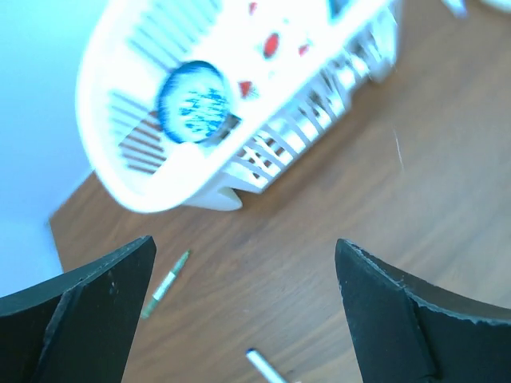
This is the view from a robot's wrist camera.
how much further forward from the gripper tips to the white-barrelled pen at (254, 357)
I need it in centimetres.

The forward distance from the fingertips along the gripper's axis to the white-barrelled pen at (254, 357) is 2.5 centimetres.

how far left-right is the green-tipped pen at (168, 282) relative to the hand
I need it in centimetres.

For the fingers to line up with the green-tipped pen at (168, 282), the hand should shift 13.0 centimetres left.

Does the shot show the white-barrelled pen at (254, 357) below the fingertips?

Yes.

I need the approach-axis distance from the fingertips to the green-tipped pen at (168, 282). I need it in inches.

The axial distance from the jaws to the green-tipped pen at (168, 282) is 5.2 inches.

